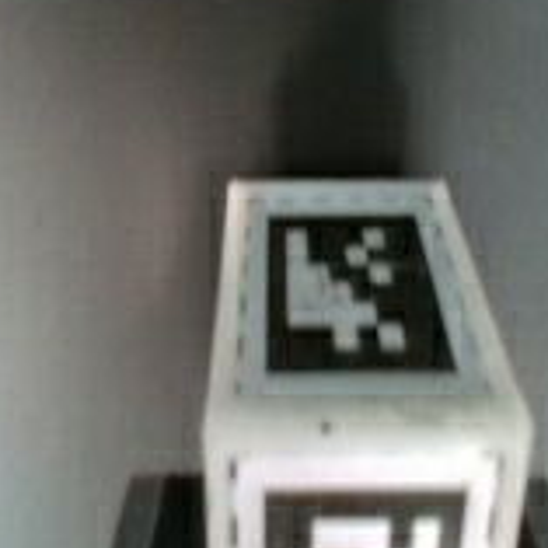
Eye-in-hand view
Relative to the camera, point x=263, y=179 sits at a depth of 8.3 centimetres.
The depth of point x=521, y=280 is 8.8 centimetres.
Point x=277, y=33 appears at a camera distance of 7.5 centimetres.
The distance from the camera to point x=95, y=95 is 7.7 centimetres.
